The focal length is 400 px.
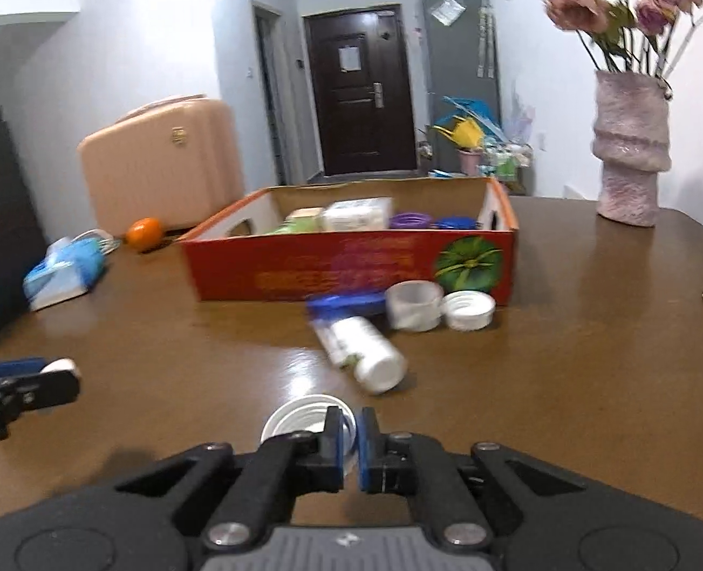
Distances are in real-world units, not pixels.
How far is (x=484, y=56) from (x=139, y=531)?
127.45 inches

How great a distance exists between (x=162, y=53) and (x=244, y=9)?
87.2 centimetres

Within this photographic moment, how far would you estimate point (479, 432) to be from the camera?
0.719 ft

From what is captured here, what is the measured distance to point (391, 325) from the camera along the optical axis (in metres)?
0.33

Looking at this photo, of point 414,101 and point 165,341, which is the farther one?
point 414,101

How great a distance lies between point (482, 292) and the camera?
1.109ft

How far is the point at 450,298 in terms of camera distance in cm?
32.9

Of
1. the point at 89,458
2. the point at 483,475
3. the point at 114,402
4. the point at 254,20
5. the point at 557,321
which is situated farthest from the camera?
the point at 254,20

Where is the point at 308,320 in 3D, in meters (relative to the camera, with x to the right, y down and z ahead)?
(-0.039, 0.031, 0.359)

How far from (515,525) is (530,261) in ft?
1.34

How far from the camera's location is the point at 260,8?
3119mm

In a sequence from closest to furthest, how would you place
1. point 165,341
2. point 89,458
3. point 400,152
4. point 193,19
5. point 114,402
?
point 89,458 → point 114,402 → point 165,341 → point 193,19 → point 400,152

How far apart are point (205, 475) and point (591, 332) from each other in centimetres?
31.5

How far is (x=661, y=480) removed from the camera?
6.12 inches

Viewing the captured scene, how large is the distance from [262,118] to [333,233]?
344.2cm

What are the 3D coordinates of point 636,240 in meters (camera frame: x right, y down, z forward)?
(0.400, -0.072, 0.462)

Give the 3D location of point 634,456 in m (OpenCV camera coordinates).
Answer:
(0.167, 0.096, 0.177)

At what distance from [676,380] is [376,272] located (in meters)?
0.27

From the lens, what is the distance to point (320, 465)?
10.0cm

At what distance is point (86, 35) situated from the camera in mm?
2401

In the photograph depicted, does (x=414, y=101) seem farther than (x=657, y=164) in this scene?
Yes

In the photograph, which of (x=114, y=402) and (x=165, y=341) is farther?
(x=165, y=341)

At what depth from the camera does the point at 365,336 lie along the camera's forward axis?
10.88 inches
